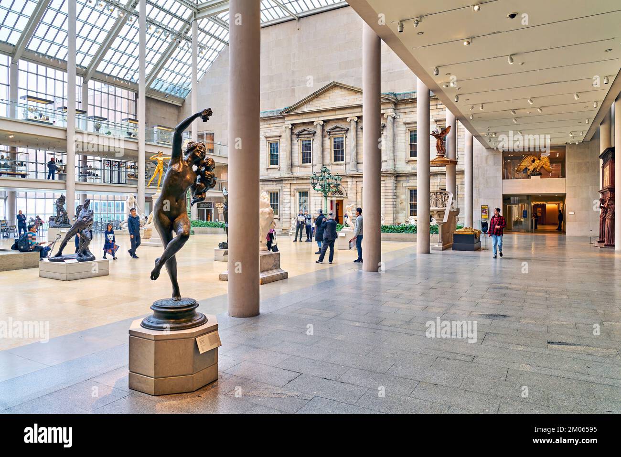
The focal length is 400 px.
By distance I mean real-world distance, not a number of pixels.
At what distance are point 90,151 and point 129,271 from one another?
20.3m

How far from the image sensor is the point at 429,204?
15953 millimetres

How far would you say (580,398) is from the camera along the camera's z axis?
10.5ft

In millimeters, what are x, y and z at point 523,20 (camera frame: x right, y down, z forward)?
(4771, -4648, 8977)

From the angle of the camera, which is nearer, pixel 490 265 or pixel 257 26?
pixel 257 26

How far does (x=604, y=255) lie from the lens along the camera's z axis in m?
13.9

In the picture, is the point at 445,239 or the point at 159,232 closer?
the point at 159,232

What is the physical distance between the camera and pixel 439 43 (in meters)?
10.3

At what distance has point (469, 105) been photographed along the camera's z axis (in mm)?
16125

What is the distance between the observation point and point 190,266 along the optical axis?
11.8 metres

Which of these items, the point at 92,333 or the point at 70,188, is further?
the point at 70,188

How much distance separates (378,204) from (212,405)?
27.7 ft

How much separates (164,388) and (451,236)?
1719 cm

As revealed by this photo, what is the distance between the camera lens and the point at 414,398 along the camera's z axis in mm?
3180

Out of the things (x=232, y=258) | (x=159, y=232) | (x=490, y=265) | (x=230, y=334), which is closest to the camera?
(x=159, y=232)

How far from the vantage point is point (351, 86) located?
34.1 meters

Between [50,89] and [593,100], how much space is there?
130 ft

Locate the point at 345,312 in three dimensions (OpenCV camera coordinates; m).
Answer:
(0.53, 1.28, 6.14)

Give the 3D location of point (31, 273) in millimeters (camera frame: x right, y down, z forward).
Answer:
(-7164, 1152, 10297)

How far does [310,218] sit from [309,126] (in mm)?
15592

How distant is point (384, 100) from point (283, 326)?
1180 inches

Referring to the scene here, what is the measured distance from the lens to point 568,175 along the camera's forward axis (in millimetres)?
25906

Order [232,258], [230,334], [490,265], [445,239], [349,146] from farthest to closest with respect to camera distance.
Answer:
[349,146] → [445,239] → [490,265] → [232,258] → [230,334]
